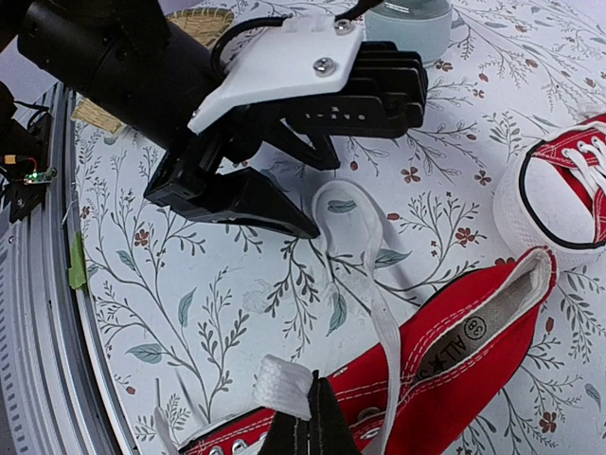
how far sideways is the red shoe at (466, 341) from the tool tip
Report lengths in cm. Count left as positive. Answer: -8.5
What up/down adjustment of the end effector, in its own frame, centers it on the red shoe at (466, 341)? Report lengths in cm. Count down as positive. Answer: 3.3
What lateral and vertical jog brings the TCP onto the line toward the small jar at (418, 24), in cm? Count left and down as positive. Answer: [-9.1, -14.2]
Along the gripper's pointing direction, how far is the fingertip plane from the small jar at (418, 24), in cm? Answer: 20.0
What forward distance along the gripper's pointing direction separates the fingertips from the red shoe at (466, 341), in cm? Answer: 4.7
